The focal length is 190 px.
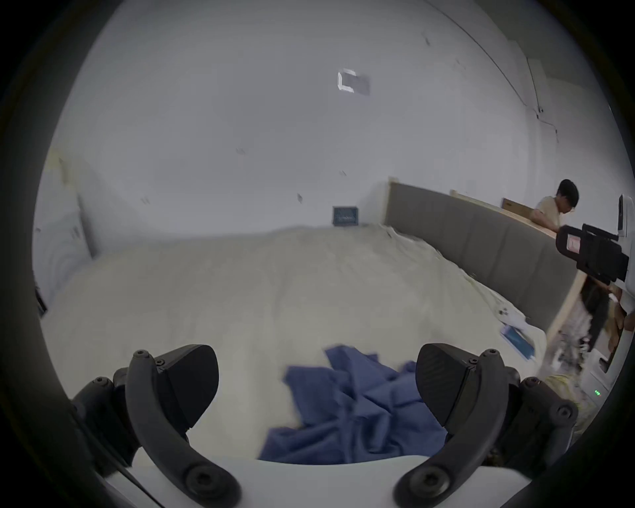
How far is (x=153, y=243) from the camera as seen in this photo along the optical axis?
32.73 inches

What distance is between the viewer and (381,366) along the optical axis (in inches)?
13.12

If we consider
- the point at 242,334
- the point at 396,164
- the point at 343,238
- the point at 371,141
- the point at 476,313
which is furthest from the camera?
the point at 396,164

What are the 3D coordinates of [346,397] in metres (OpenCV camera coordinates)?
(0.052, 0.265, 0.279)

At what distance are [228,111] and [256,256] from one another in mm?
819

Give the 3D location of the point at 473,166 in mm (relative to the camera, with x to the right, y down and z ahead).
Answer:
(1638, -935, 1385)

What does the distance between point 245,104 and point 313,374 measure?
1.205 metres

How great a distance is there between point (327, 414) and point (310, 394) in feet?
0.171

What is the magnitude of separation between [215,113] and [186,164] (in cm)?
32.5

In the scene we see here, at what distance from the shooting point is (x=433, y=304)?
496mm

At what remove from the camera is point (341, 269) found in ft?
2.223

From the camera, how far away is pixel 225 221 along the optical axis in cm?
100.6

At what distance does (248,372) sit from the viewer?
0.313 metres

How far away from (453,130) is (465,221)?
1.272 meters

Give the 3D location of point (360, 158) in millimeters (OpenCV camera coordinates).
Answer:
(272, -618, 1082)

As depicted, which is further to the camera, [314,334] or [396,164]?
[396,164]

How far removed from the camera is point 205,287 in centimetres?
53.6

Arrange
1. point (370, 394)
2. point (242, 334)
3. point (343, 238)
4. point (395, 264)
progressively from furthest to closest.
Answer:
point (343, 238)
point (395, 264)
point (242, 334)
point (370, 394)

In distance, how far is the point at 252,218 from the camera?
3.443ft

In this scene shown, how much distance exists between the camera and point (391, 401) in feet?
0.809

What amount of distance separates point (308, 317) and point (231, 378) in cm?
24.1

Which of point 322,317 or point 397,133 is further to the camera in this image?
point 397,133

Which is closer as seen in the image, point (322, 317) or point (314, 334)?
point (314, 334)
